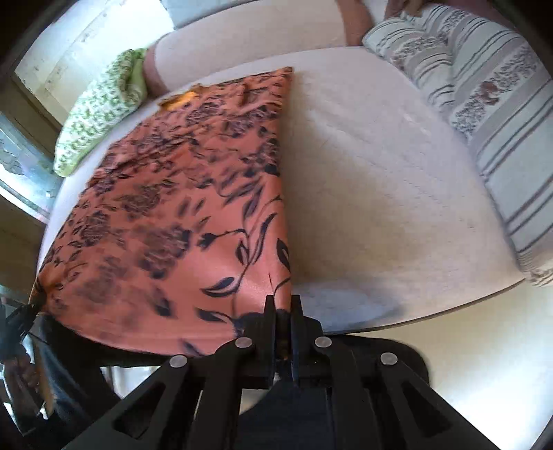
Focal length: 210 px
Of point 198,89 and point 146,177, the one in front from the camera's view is point 146,177.
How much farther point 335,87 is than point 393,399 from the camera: 29 centimetres.
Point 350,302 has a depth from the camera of 19 centimetres.
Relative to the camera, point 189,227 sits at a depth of 19 centimetres.
